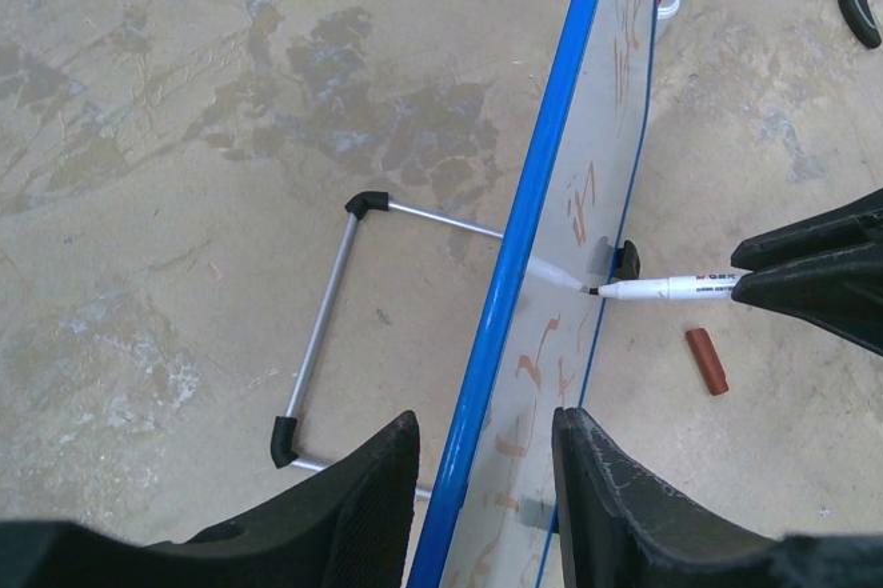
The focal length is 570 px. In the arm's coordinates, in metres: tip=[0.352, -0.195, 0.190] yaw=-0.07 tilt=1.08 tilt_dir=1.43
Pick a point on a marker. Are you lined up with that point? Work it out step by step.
Marker: pixel (684, 287)
Going straight down, the gripper lands at: (495, 419)
Gap right in the picture ≈ 0.079 m
Gap up in the picture ≈ 0.056 m
Picture right, in the arm's axes = (cos(yaw), sin(yaw)) = (cos(-0.07), sin(-0.07)) = (0.998, -0.070)
Picture up, in the arm's axes = (-sin(yaw), cos(yaw)) = (0.070, 0.998)
Move = gap right * picture right + gap up * picture up = 0.079 * (0.998, -0.070) + 0.056 * (0.070, 0.998) = (0.083, 0.050) m
Goal = tip + move = (0.352, -0.195) + (0.083, 0.050) = (0.435, -0.145) m
Length of the move = sqrt(0.083^2 + 0.050^2) = 0.097 m
Lined up (within 0.02 m)? 0.097 >= 0.02, so no
